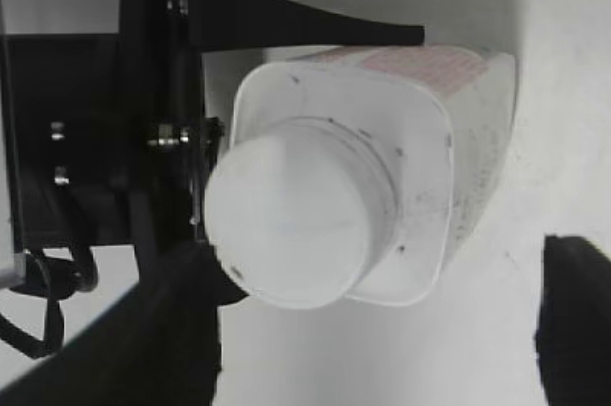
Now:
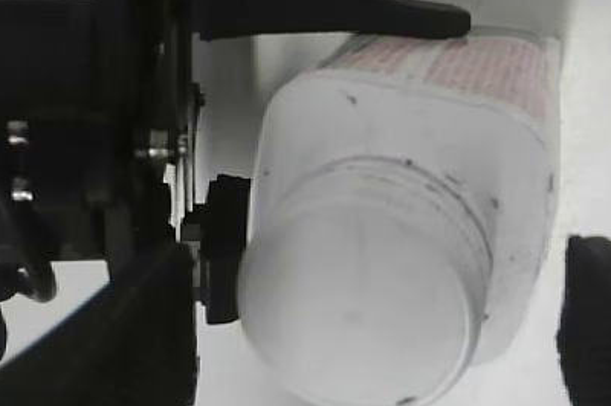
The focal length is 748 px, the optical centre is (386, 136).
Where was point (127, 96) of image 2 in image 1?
[140, 100]
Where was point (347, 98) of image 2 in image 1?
[292, 79]
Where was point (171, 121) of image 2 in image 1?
[175, 121]
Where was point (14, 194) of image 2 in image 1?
[56, 179]
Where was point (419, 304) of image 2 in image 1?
[326, 212]
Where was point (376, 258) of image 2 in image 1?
[295, 178]
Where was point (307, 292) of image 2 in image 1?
[248, 209]
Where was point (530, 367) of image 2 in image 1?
[522, 372]
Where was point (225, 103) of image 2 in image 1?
hidden
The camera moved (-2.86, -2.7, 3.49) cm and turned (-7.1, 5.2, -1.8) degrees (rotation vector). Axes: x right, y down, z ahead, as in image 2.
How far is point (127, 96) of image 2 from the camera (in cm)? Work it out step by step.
Same point in image 1: (140, 100)
Lens distortion: small
Corrected for the turn = (140, 100) rotated by (7.1, -5.2, 1.8) degrees = (61, -6)
Disparity in y = -6 − 96 = -102 px
Pixels from centre = -6 − 136 = -142 px
Depth = (focal length × move down − pixels from centre × move ahead) ÷ disparity = (748 × (-2.7) − (-142) × 3.49) ÷ (-102) = (-2019.6 − (-495.58)) ÷ (-102) = -1524.02 ÷ (-102) = 14.9 cm
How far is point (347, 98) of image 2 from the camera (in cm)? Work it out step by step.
Same point in image 1: (292, 79)
Lens distortion: small
Corrected for the turn = (292, 79) rotated by (7.1, -5.2, 1.8) degrees = (223, -21)
Disparity in x = 223 − 347 = -124 px
Pixels from centre = 223 − 386 = -163 px
Depth = (focal length × move right − pixels from centre × move ahead) ÷ disparity = (748 × (-2.86) − (-163) × 3.49) ÷ (-124) = (-2139.28 − (-568.87)) ÷ (-124) = -1570.41 ÷ (-124) = 12.7 cm
